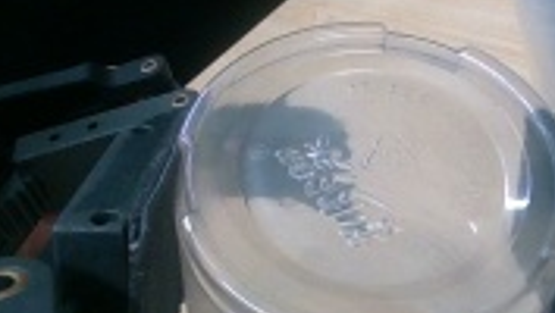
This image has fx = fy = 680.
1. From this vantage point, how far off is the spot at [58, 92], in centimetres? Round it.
18
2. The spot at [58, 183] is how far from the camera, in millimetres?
171
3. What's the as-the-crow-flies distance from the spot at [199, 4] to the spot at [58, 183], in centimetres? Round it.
115
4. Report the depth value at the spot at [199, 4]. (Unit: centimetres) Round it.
128
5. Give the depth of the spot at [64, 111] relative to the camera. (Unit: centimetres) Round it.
18
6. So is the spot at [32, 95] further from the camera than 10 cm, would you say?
yes
